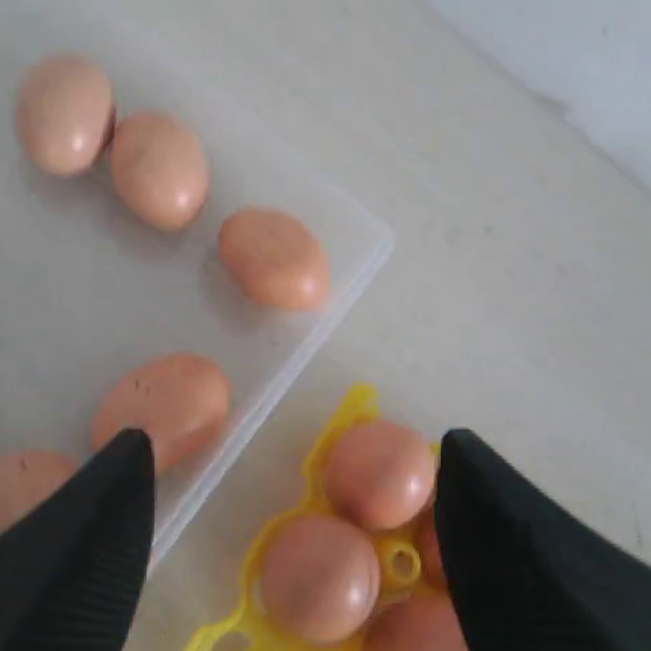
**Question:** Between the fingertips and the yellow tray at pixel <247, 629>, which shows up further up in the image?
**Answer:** The fingertips.

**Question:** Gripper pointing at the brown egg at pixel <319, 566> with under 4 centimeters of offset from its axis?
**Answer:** No.

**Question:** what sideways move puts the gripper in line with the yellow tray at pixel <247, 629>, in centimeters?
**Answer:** Left: 2.1 centimeters.

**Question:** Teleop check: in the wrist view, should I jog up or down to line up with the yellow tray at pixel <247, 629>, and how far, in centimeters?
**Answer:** Down: 13.4 centimeters.

